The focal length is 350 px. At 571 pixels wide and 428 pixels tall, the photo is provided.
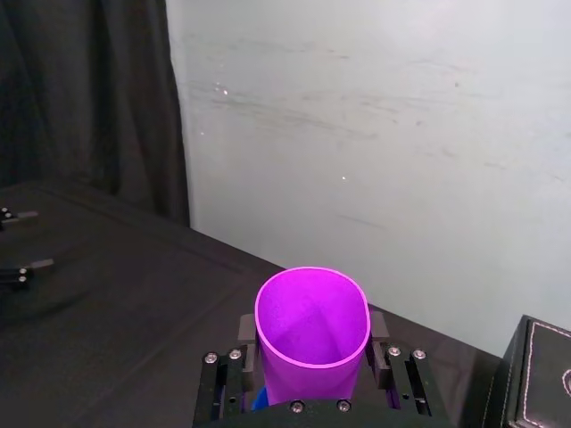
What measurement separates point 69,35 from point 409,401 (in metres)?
0.883

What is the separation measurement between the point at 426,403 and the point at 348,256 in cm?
67.9

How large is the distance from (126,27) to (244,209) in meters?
0.491

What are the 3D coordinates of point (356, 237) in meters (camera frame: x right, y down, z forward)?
(0.149, 0.040, 0.778)

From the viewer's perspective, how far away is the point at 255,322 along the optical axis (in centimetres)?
17.2

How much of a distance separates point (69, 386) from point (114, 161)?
650mm

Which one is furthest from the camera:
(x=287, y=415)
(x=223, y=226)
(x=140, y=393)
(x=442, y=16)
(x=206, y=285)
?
(x=223, y=226)

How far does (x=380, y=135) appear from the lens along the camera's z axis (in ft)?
2.176

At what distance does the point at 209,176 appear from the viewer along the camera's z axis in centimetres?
95.3

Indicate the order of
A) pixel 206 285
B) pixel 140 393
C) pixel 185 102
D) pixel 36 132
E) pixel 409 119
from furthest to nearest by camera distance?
pixel 185 102 → pixel 36 132 → pixel 409 119 → pixel 206 285 → pixel 140 393

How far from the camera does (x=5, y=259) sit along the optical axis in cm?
51.3

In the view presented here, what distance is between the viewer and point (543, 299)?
2.024 ft

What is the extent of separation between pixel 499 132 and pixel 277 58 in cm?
43.7

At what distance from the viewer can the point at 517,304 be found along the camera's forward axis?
0.644 metres

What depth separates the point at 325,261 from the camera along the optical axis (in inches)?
33.62

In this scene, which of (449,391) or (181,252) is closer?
(449,391)

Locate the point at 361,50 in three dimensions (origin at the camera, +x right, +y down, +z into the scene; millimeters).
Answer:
(130, -303, 626)

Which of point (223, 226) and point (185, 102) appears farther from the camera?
point (223, 226)

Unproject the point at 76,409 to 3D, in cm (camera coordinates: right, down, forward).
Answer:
(-19.5, 17.5, 32.0)

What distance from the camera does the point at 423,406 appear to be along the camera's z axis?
0.453ft

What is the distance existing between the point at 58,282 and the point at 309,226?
0.516m

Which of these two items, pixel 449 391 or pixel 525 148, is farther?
pixel 525 148

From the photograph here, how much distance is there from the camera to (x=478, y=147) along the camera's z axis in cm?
58.3
